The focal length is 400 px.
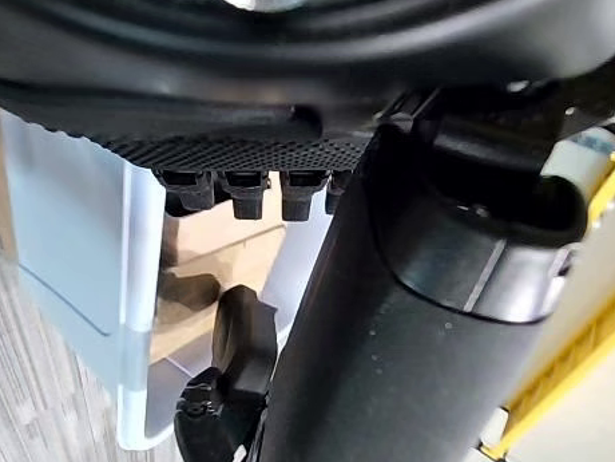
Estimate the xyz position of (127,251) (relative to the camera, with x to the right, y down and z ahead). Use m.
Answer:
(-0.163, 0.019, 0.351)

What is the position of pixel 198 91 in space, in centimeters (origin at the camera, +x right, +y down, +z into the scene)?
(-1.4, -1.8, 5.2)

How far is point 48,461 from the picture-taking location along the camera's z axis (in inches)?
43.61

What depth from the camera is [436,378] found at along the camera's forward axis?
0.215 ft

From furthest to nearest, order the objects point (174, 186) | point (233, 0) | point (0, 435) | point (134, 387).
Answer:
point (0, 435), point (134, 387), point (174, 186), point (233, 0)

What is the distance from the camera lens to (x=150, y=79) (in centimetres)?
5.0

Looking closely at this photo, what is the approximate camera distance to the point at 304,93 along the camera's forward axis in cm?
5.3

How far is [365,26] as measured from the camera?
4.6 centimetres

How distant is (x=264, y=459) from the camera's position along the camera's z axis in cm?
9.2

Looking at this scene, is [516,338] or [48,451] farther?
[48,451]

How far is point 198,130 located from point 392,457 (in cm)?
6.7

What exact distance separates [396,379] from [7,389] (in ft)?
3.67

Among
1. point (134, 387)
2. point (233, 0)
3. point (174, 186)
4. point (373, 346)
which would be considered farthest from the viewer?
point (134, 387)

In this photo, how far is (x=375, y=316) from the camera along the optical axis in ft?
0.21

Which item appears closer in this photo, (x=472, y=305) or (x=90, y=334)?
(x=472, y=305)

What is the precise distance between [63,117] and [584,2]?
67 millimetres

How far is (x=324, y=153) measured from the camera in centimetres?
9.7

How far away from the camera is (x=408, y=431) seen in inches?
2.81

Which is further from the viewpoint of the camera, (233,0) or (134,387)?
(134,387)

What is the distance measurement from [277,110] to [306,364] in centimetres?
4.6

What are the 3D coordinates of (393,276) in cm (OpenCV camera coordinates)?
(1.3, 0.7, 6.1)

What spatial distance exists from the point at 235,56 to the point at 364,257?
3.4cm

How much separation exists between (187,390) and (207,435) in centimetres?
4.3
